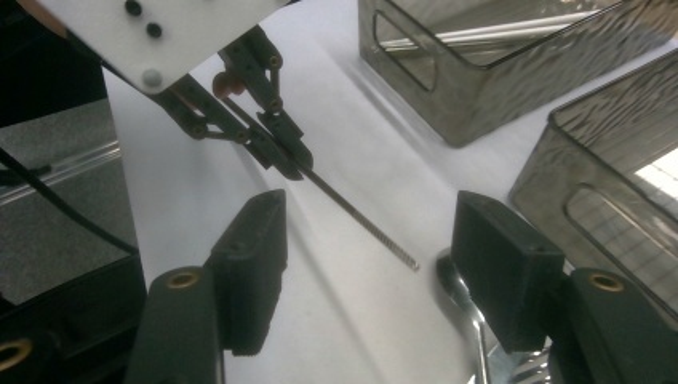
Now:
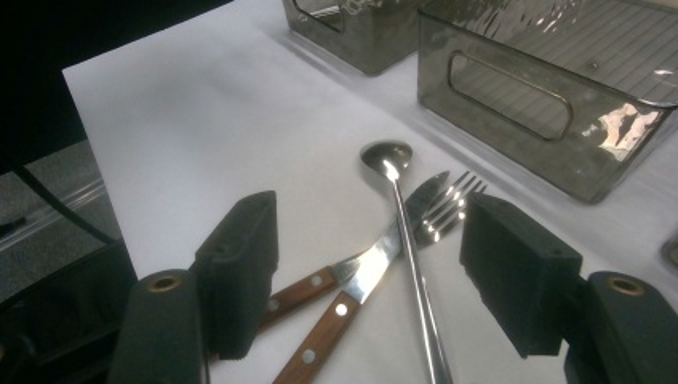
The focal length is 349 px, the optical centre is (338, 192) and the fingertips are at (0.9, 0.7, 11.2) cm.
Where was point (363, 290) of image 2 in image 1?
out of view
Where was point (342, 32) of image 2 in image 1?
[431, 92]
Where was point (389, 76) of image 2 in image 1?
[474, 150]
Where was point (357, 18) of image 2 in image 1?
[456, 85]
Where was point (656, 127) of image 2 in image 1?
out of view
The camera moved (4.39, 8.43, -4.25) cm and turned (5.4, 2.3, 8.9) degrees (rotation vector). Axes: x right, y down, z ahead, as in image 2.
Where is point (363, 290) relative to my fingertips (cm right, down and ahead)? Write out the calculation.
Same point in image 1: out of view, so can't triangulate
Depth ≈ 19.0 cm
Right of the camera = (x - centre x) · depth / focal length = (363 - 338) · 19.0 / 349 = 1.4 cm
Down from the camera = (y - centre y) · depth / focal length = (290 - 192) · 19.0 / 349 = 5.3 cm
Offset = (right, down, depth) - fingertips = (1.4, 5.3, 19.0) - (0.9, 0.7, 11.2) = (0.5, 4.6, 7.8) cm
Between the fingers? no
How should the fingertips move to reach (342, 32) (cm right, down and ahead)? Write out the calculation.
Same point in image 1: (431, 92)
Lens distortion: small
Without the rotation = (431, 92) rotated by (-5.4, -2.3, -8.9) degrees = (401, 116)
Shift in y = 116 - 32 = 84 px
Pixels from centre = 116 - 192 = -76 px
Depth = (focal length · move down - pixels from centre · move ahead) / shift = (349 · 8.43 - (-76) · (-4.25)) / 84 = (2942.07 - 323) / 84 = 2619.07 / 84 = 31.2 cm
Right of the camera = (x - centre x) · depth / focal length = (342 - 338) · 31.2 / 349 = 0.4 cm
Down from the camera = (y - centre y) · depth / focal length = (32 - 192) · 31.2 / 349 = -14.3 cm
Offset = (right, down, depth) - fingertips = (0.4, -14.3, 31.2) - (0.9, 0.7, 11.2) = (-0.5, -15.0, 20.0) cm
Between the fingers? no
